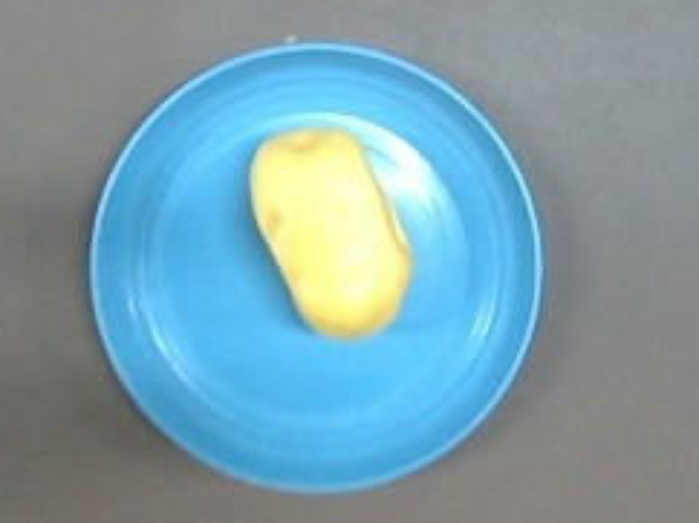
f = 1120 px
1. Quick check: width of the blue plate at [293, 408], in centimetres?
20.0 cm
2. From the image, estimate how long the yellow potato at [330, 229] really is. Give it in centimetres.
9.5 cm
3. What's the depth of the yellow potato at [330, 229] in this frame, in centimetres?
47.8 cm
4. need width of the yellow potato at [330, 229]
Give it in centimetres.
5.5 cm
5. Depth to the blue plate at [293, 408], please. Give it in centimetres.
51.5 cm
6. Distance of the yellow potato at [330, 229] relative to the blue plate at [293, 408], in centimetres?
9.1 cm
